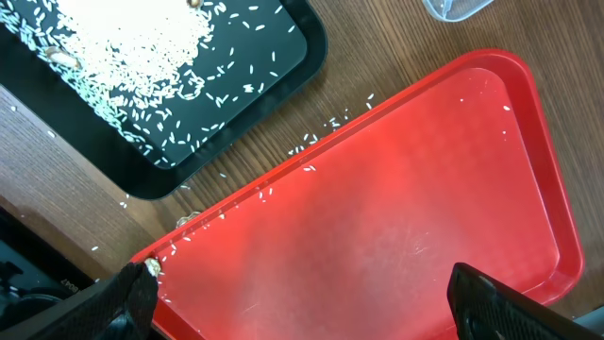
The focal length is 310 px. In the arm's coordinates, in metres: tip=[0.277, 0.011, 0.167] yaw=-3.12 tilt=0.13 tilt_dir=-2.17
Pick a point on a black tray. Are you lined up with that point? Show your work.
Black tray: at (28, 78)
Spot straight below the gripper: (285, 138)
Gap right in the picture ≈ -0.184 m
Gap up in the picture ≈ 0.051 m
Picture right, in the arm's axes = (cos(yaw), sin(yaw)) = (cos(-3.12), sin(-3.12)) = (-1.000, -0.022)
Picture up, in the arm's axes = (-sin(yaw), cos(yaw)) = (0.022, -1.000)
Move = gap right · picture right + gap up · picture up = -0.184 · (-1.000, -0.022) + 0.051 · (0.022, -1.000) = (0.185, -0.047) m
Target = tip + move = (0.277, 0.011) + (0.185, -0.047) = (0.462, -0.036) m
Length of the move = √(0.185² + (-0.047)²) = 0.191 m
Lined up (within 0.02 m)? 0.191 ≥ 0.02, so no
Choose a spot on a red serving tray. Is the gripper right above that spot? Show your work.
Red serving tray: at (432, 193)
Spot straight below the gripper: (285, 138)
Gap right in the picture ≈ 0.139 m
Gap up in the picture ≈ -0.054 m
Picture right, in the arm's axes = (cos(yaw), sin(yaw)) = (cos(-3.12), sin(-3.12)) = (-1.000, -0.022)
Picture up, in the arm's axes = (-sin(yaw), cos(yaw)) = (0.022, -1.000)
Move = gap right · picture right + gap up · picture up = 0.139 · (-1.000, -0.022) + (-0.054) · (0.022, -1.000) = (-0.140, 0.051) m
Target = tip + move = (0.277, 0.011) + (-0.140, 0.051) = (0.137, 0.062) m
Length of the move = √((-0.140)² + 0.051²) = 0.149 m
Lined up (within 0.02 m)? 0.149 ≥ 0.02, so no
